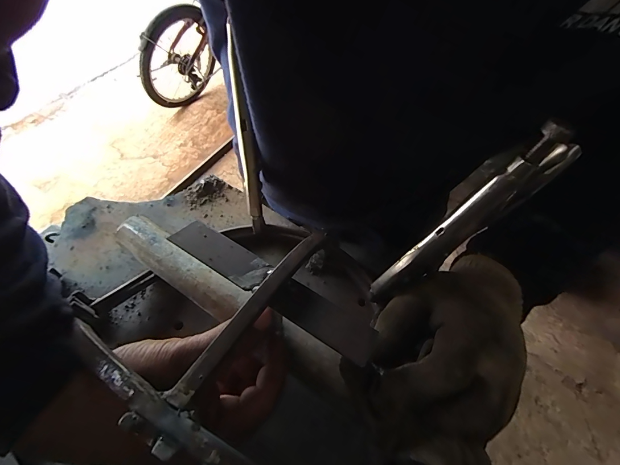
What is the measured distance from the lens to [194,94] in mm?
1819

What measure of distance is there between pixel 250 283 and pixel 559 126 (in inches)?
6.97

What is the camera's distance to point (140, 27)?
1.374m

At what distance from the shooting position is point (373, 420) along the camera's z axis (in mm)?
181

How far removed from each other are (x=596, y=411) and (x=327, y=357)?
1397 mm

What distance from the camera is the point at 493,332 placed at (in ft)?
0.678

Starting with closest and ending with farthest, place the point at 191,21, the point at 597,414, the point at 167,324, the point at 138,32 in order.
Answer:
1. the point at 167,324
2. the point at 597,414
3. the point at 138,32
4. the point at 191,21

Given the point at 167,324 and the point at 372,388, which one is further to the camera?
the point at 167,324

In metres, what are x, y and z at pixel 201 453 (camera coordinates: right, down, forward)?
(-0.046, 0.094, 0.138)

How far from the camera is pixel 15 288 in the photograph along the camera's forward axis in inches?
6.33

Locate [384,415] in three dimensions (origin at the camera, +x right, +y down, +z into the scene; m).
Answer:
(0.041, 0.102, 0.181)

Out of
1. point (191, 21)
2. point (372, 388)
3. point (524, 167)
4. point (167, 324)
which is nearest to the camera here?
point (524, 167)

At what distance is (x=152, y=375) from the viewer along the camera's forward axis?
0.162m

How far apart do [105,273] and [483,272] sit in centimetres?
32.5

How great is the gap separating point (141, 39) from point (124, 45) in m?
0.083

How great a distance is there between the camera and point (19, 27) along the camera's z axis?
7.37 inches

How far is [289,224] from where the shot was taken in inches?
13.34

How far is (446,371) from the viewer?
183 mm

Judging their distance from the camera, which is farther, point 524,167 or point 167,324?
point 167,324

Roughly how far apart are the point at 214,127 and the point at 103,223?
1455 millimetres

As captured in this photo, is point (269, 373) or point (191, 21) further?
point (191, 21)

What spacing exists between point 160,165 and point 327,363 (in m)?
1.484

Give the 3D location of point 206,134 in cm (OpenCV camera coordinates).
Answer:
(-50.8, -48.0, 162.4)
